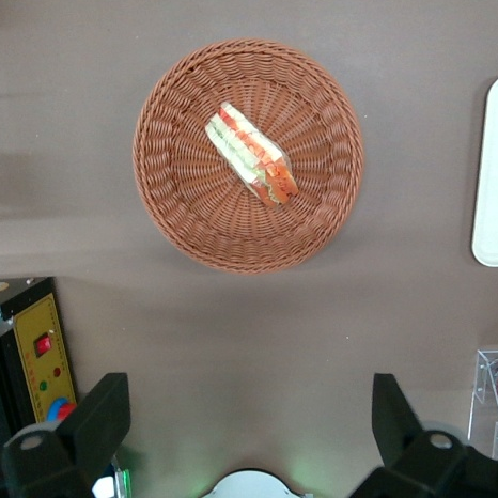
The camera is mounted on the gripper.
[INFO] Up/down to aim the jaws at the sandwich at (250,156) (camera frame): up
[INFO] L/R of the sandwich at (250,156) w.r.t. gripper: left
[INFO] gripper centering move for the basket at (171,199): left by 14 cm, up by 5 cm
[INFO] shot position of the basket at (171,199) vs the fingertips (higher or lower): higher
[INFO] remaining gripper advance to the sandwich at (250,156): 32 cm
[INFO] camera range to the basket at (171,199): 57 cm
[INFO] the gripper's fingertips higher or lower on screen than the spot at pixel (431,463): higher
